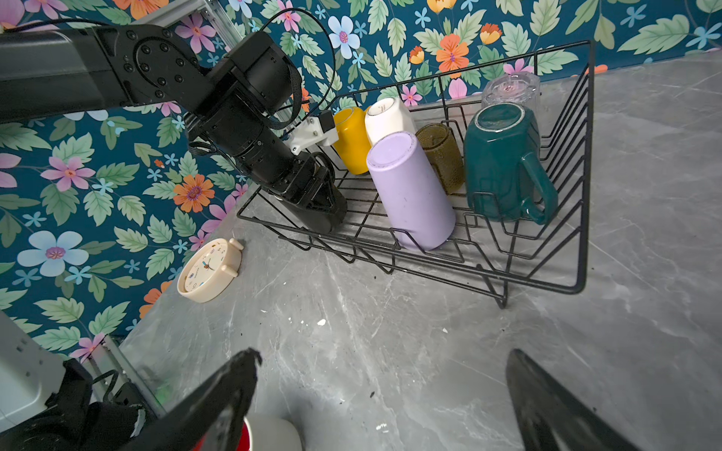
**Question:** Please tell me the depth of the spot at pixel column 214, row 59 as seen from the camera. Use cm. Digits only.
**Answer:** 72.8

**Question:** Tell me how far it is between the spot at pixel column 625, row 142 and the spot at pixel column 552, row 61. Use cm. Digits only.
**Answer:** 23.8

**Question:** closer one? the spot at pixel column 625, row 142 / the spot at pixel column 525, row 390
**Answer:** spot at pixel column 525, row 390

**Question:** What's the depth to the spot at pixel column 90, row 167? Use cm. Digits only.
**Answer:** 54.8

